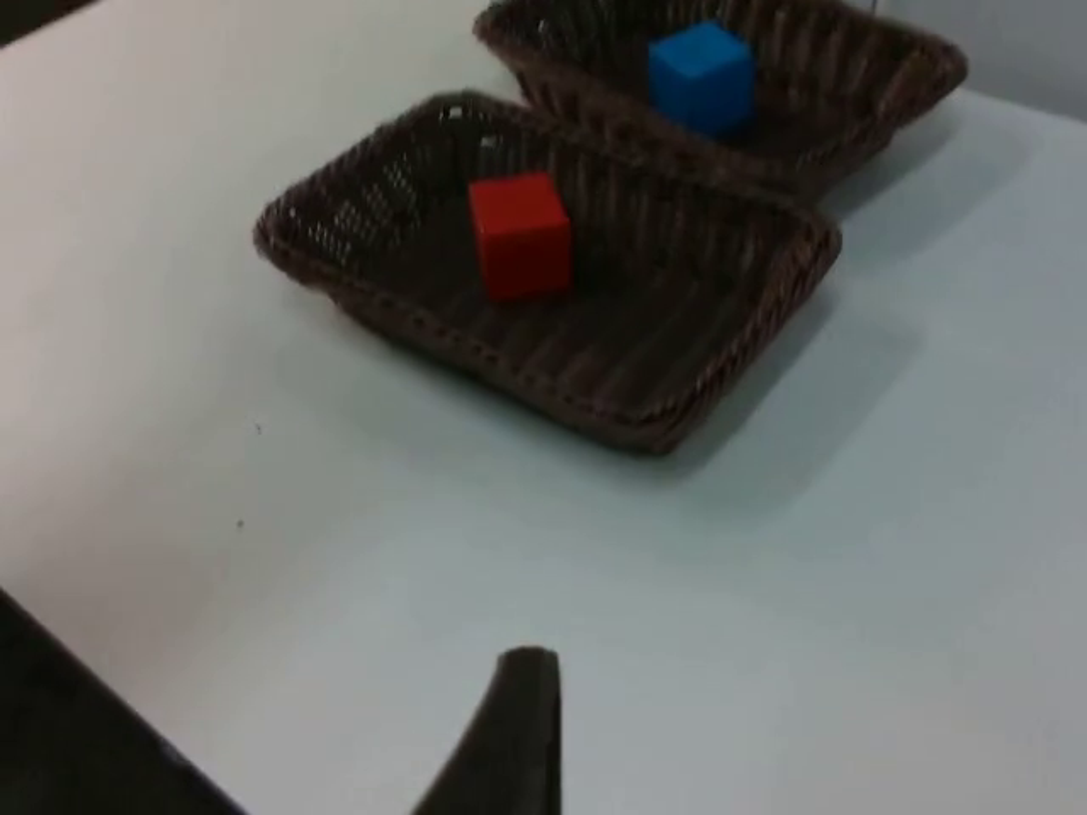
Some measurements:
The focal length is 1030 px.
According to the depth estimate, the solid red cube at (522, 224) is 566 mm from the camera.
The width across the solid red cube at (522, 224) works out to 51 mm.
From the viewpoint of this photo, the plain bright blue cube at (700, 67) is 654 mm away.
